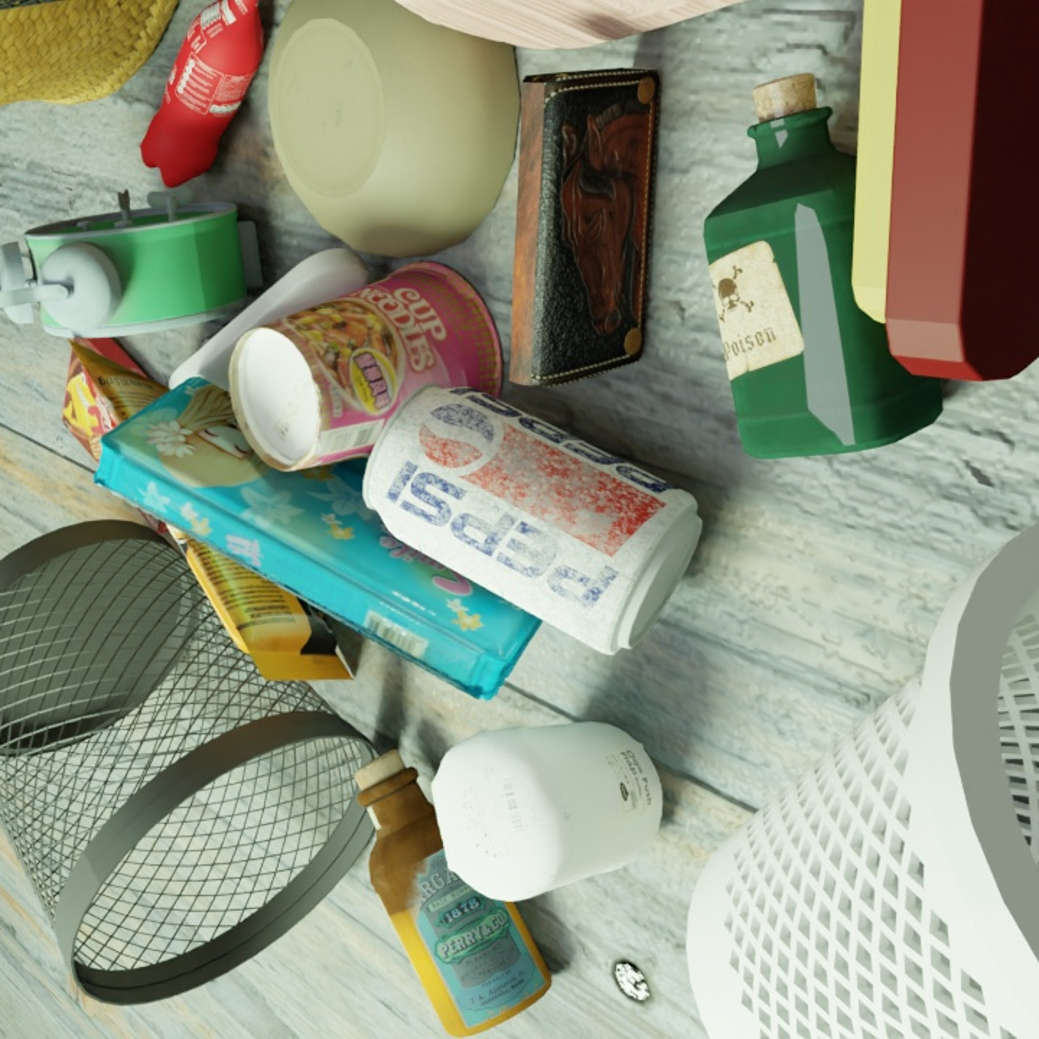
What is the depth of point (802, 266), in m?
0.45
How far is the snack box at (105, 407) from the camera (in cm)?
92.6
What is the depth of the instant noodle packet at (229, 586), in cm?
77.3
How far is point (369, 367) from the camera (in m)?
0.61
